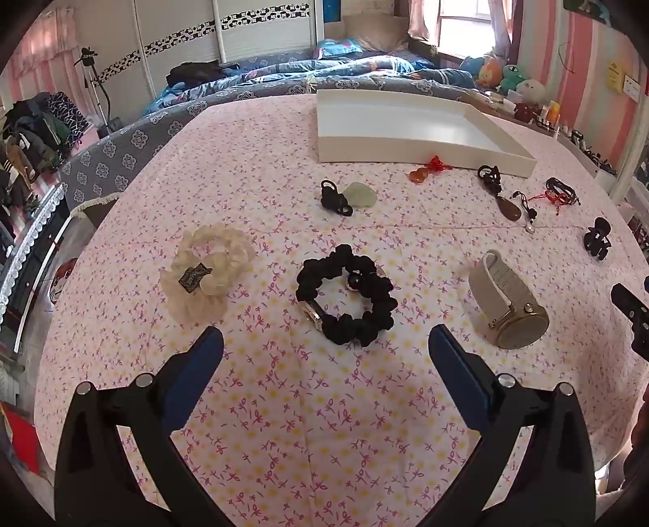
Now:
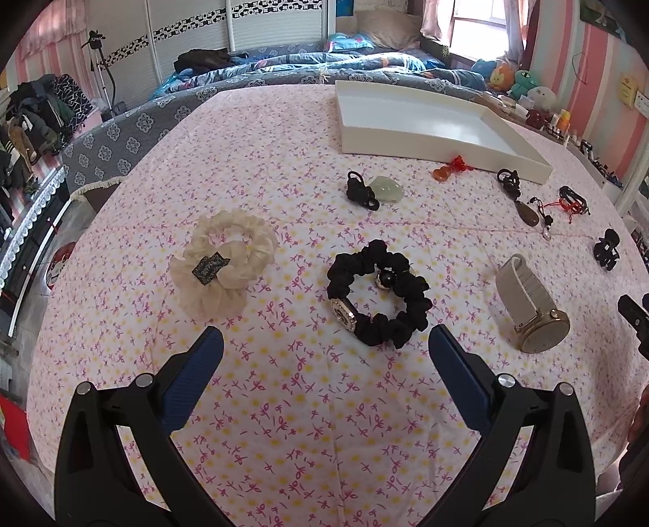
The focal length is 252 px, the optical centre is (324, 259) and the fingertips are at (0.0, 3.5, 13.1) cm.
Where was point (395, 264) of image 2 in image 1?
[362, 267]
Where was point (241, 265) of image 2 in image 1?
[219, 274]
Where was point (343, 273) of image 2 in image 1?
[310, 278]
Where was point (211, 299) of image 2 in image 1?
[195, 306]
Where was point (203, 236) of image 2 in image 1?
[188, 249]
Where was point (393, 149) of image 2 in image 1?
[368, 155]
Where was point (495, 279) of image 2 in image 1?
[469, 276]
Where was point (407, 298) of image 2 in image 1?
[374, 298]
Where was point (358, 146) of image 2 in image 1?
[333, 155]
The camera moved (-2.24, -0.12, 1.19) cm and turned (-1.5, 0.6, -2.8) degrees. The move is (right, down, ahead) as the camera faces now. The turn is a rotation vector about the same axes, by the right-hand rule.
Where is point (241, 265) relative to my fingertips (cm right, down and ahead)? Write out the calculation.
Same point in image 1: (219, 274)
Lens distortion: too large to triangulate
Depth: about 15.0 cm
Right of the camera: about -5.2 cm
Down from the camera: about 0.4 cm
Offset = (right, down, depth) - fingertips = (-5.2, 0.4, 15.0) - (0.0, 3.5, 13.1) = (-5.2, -3.1, 1.9) cm
Between the fingers? no
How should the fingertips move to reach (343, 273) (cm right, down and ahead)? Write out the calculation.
Same point in image 1: (310, 278)
Lens distortion: small
Corrected for the turn = (310, 278) rotated by (1.5, -0.6, 2.8) degrees = (307, 271)
Disparity in x = 307 - 343 = -36 px
Pixels from centre = 307 - 324 = -17 px
Depth = (focal length * move right - pixels from centre * move ahead) / disparity = (252 * (-2.24) - (-17) * 1.19) / (-36) = (-564.48 - (-20.23)) / (-36) = -544.25 / (-36) = 15.1 cm
Right of the camera = (x - centre x) * depth / focal length = (343 - 324) * 15.1 / 252 = 1.1 cm
Down from the camera = (y - centre y) * depth / focal length = (273 - 259) * 15.1 / 252 = 0.8 cm
Offset = (right, down, depth) - fingertips = (1.1, 0.8, 15.1) - (0.0, 3.5, 13.1) = (1.1, -2.7, 2.0) cm
Between the fingers? no
